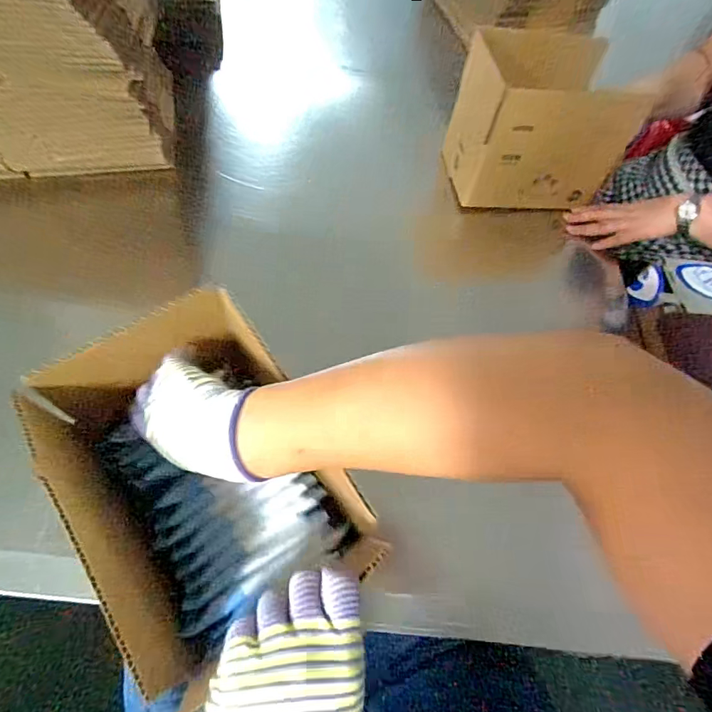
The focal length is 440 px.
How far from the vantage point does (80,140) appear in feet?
2.238

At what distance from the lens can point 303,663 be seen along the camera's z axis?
0.225 m

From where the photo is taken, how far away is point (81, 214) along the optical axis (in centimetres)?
78.2

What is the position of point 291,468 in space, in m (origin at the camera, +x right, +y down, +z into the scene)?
(-0.038, 0.066, 0.257)

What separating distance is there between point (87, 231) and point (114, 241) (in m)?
0.047

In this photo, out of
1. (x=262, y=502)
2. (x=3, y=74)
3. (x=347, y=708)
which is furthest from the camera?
(x=3, y=74)

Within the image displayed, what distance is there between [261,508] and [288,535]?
0.126ft

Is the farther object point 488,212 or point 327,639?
point 488,212

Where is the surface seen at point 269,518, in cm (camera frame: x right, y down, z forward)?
(-7.7, 14.4, 38.9)

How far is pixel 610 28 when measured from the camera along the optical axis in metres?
1.243

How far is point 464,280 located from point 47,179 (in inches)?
29.46

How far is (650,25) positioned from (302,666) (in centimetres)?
170.1

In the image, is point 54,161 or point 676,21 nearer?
point 54,161

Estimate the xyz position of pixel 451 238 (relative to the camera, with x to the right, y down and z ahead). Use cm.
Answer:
(18.4, -22.8, 85.1)

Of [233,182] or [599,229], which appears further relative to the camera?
[233,182]

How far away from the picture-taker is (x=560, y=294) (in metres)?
0.837

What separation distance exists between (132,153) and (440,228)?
1.831 ft

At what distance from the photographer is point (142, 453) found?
0.377 m

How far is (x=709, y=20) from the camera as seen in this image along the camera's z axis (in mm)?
1158

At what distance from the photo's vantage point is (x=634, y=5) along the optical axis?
47.76 inches

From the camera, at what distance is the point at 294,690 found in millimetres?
222

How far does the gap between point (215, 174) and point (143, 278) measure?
0.337m

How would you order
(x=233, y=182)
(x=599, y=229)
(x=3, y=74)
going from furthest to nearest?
(x=233, y=182) > (x=599, y=229) > (x=3, y=74)
